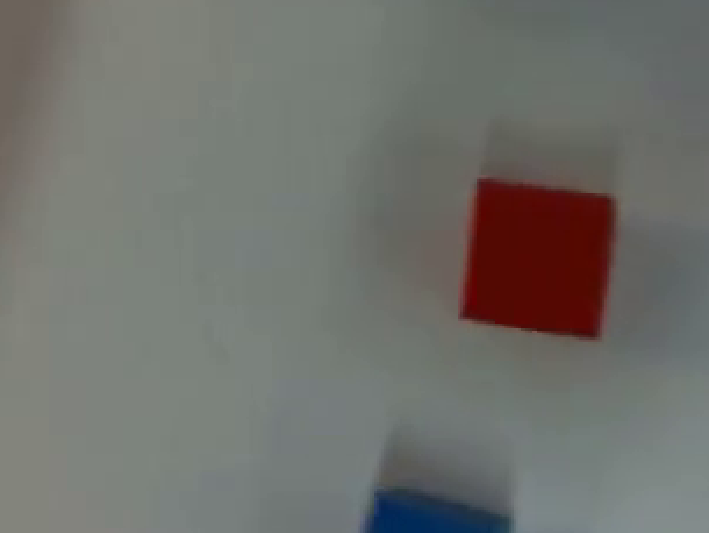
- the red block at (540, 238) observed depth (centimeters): 30.9
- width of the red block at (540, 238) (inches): 1.2
